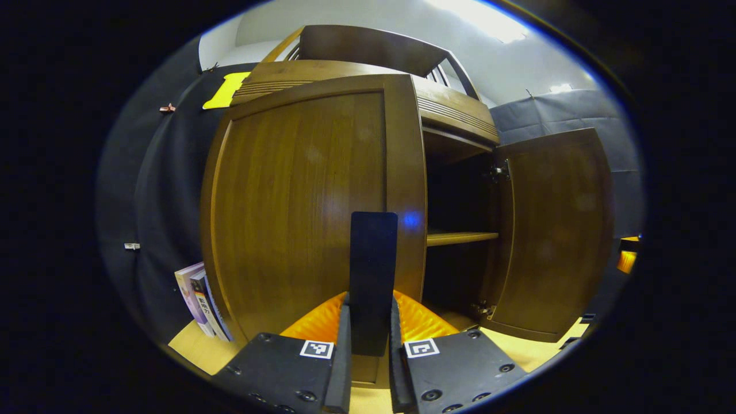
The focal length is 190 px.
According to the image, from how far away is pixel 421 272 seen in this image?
0.14 m

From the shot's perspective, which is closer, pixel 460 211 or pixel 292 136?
pixel 292 136

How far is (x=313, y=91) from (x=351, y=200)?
0.15 m

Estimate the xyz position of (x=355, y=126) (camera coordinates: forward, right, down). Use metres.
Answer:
(0.158, -0.010, -0.088)

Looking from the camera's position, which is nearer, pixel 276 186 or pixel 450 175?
pixel 276 186

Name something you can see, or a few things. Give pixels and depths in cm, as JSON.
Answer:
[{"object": "shelf", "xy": [462, 237], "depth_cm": 33.0}]

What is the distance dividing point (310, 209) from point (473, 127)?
14.86 inches

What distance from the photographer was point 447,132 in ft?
1.00

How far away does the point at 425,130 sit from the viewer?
295mm

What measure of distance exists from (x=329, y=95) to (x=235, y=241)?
0.21m

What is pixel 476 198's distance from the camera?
0.41m

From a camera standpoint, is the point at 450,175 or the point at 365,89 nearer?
the point at 365,89

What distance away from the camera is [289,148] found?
0.17 meters

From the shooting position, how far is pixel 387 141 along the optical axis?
15.1 centimetres

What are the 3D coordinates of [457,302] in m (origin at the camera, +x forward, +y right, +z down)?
(0.424, 0.270, 0.309)

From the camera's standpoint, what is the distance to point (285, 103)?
0.540 ft

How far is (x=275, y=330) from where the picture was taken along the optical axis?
15.8 centimetres

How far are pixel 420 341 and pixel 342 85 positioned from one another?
251 millimetres
